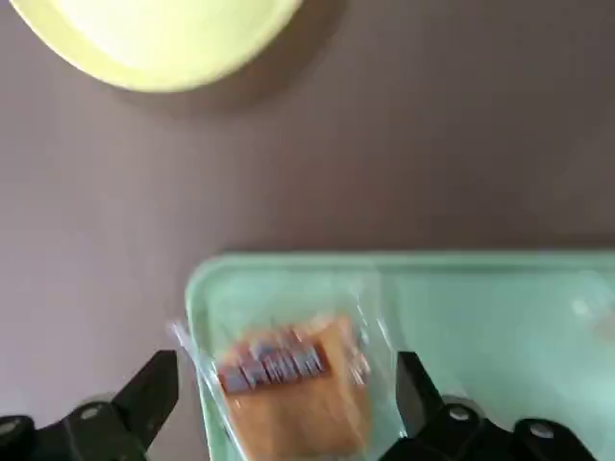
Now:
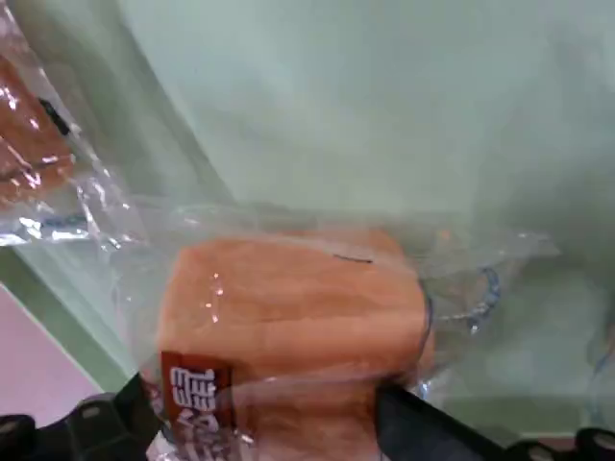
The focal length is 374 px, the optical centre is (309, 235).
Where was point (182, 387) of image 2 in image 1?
moved
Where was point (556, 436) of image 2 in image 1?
on the gripper
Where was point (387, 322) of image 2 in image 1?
out of view
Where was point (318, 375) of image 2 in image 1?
out of view
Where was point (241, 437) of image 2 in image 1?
out of view
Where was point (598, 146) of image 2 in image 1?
out of view
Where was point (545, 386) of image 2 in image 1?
out of view
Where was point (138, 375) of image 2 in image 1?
on the gripper
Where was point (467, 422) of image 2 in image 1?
on the gripper
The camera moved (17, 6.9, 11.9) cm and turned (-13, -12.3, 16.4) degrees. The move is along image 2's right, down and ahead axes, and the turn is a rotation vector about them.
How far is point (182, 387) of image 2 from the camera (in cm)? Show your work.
Match in image 1: it moved, so can't triangulate
Depth ≈ 10.9 cm
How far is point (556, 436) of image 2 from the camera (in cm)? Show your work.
Match in image 1: it moves with the camera, so can't triangulate
Depth ≈ 8.7 cm
